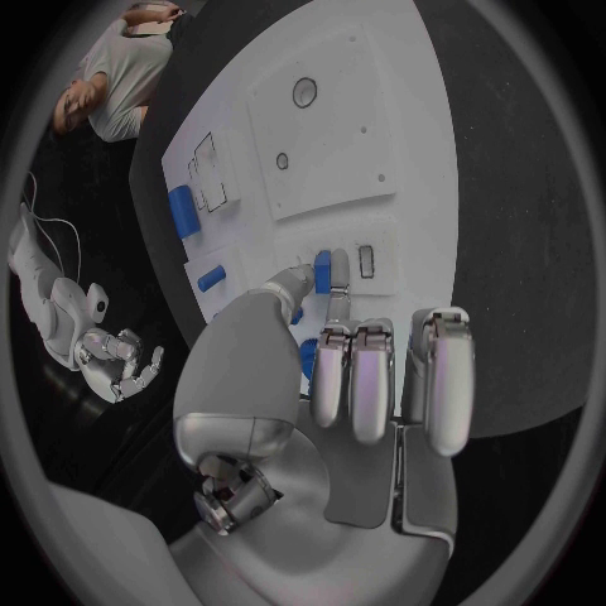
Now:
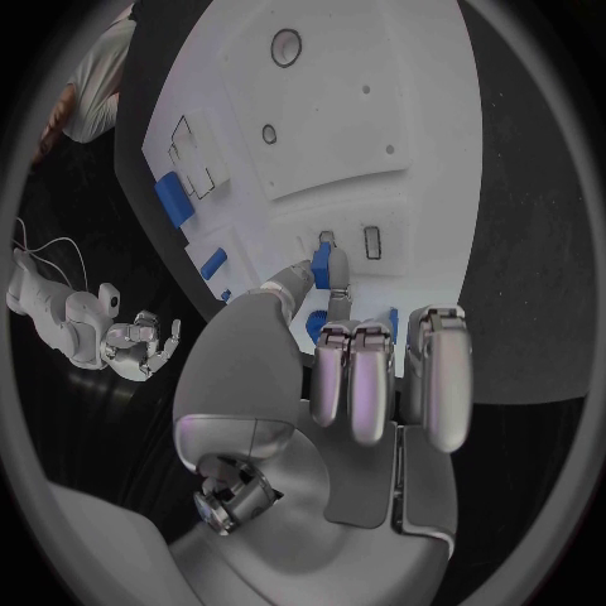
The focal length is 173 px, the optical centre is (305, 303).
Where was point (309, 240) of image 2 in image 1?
[308, 260]
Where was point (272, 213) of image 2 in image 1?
[275, 235]
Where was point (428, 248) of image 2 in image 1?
[416, 266]
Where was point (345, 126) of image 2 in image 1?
[346, 158]
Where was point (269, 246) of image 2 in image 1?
[268, 268]
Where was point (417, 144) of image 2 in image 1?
[403, 174]
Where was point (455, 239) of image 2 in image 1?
[439, 256]
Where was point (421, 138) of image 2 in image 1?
[406, 169]
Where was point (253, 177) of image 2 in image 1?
[262, 199]
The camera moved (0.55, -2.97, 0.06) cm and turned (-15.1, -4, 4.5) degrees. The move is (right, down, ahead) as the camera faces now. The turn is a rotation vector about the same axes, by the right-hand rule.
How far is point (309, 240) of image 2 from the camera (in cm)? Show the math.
In image 1: (308, 260)
Lens distortion: too large to triangulate
Depth ≈ 14.3 cm
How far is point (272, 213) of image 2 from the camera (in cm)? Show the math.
In image 1: (275, 235)
Lens distortion: too large to triangulate
Depth ≈ 15.2 cm
